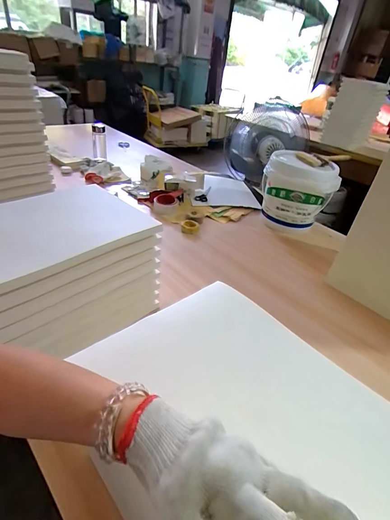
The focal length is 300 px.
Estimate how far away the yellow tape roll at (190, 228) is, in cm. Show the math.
Endpoints: (180, 227), (199, 227)
Real size ≈ 6.7 cm
Size in the image = 199 - 180 = 19 px
Depth = focal length × real size / size in the image = 300 × 6.7 / 19 = 105.8 cm
